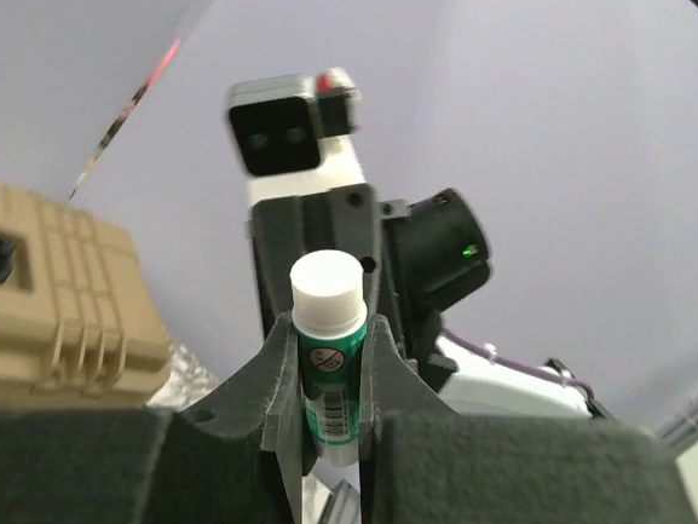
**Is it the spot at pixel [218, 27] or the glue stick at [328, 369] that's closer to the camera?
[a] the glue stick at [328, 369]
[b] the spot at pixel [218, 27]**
[a] the glue stick at [328, 369]

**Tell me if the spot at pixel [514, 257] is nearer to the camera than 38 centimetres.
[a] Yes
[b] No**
[b] No

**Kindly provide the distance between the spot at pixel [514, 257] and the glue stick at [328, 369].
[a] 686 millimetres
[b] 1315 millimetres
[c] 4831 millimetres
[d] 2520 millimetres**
[a] 686 millimetres

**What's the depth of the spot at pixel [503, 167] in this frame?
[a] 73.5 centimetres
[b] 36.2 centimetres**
[a] 73.5 centimetres

